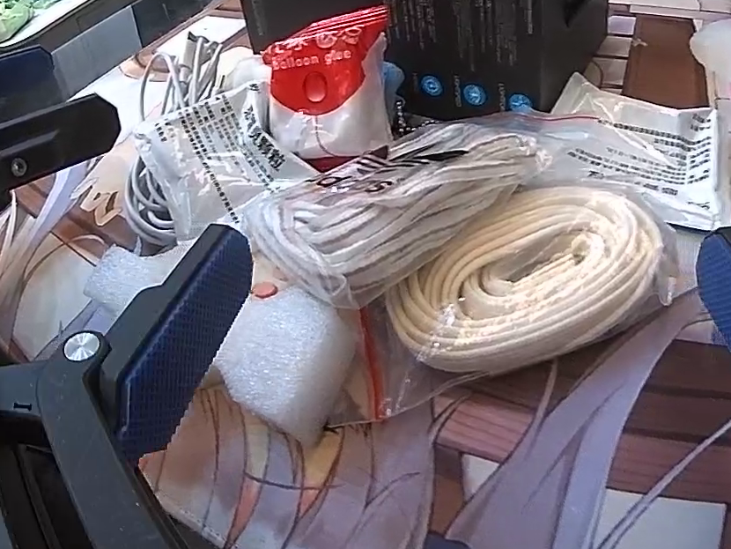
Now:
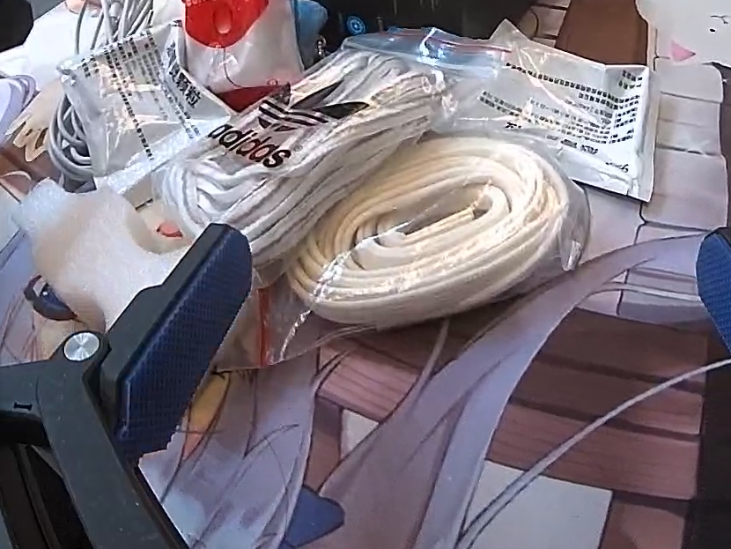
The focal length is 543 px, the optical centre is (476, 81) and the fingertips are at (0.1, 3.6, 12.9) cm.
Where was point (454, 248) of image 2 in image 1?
[557, 293]
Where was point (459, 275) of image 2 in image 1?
[564, 318]
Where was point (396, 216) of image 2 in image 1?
[499, 266]
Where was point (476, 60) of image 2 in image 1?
[555, 113]
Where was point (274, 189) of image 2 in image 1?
[372, 217]
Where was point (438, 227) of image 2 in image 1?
[541, 275]
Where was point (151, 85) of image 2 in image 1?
[230, 148]
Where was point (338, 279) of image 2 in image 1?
[449, 330]
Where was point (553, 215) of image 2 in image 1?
[649, 255]
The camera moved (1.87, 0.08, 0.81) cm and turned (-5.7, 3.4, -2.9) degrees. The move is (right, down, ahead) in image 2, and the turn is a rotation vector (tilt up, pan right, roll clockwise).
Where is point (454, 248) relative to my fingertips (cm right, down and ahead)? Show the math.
Match in image 1: (557, 293)
Lens distortion: too large to triangulate
Depth ≈ 14.2 cm
Right of the camera = (x − centre x) × depth / focal length = (454 − 476) × 14.2 / 543 = -0.6 cm
Down from the camera = (y − centre y) × depth / focal length = (248 − 81) × 14.2 / 543 = 4.4 cm
From the fingertips = (right, down, depth) − fingertips = (-0.6, 4.4, 14.2) − (0.1, 3.6, 12.9) = (-0.7, 0.8, 1.3) cm
Is that point where the fingertips would close? maybe
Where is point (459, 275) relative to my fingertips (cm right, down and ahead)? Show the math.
Match in image 1: (564, 318)
Lens distortion: too large to triangulate
Depth ≈ 13.5 cm
Right of the camera ≈ -0.4 cm
Down from the camera ≈ 5.0 cm
From the fingertips = (right, down, depth) − fingertips = (-0.4, 5.0, 13.5) − (0.1, 3.6, 12.9) = (-0.5, 1.4, 0.6) cm
Is that point where the fingertips would close? maybe
